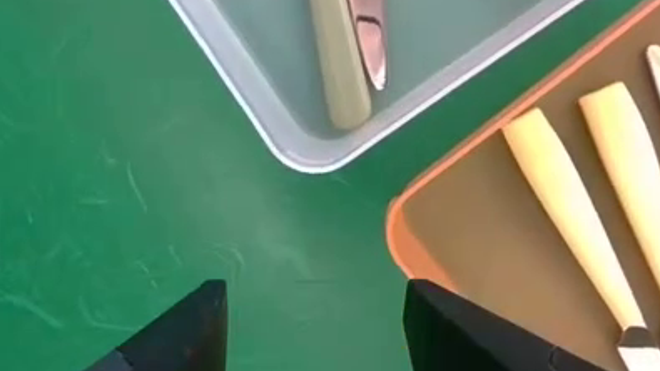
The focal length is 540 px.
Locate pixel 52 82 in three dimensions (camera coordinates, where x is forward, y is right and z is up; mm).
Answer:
(270, -143, 53)

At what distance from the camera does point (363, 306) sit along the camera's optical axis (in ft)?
0.90

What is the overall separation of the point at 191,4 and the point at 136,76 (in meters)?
0.04

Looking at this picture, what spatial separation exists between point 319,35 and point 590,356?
20.1 centimetres

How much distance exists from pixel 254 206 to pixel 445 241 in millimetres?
95

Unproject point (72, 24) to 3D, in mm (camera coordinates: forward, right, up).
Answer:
(268, -130, 82)

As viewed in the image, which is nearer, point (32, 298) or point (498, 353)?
point (498, 353)

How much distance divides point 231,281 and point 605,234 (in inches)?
7.07

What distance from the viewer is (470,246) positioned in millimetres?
267

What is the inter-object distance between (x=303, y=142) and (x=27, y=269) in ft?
0.54

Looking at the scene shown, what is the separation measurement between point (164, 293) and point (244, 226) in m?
0.06

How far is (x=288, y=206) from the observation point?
0.890 ft

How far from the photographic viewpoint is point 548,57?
0.26 m

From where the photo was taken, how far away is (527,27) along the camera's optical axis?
25.6 centimetres

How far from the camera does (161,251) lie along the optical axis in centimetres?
27.5

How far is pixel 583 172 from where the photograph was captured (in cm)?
26.3

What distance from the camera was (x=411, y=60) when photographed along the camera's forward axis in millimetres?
263

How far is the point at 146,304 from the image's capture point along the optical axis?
0.911 feet

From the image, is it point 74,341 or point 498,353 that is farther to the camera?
point 74,341

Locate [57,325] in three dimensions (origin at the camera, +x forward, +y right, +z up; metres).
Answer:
(0.280, -0.149, -0.076)
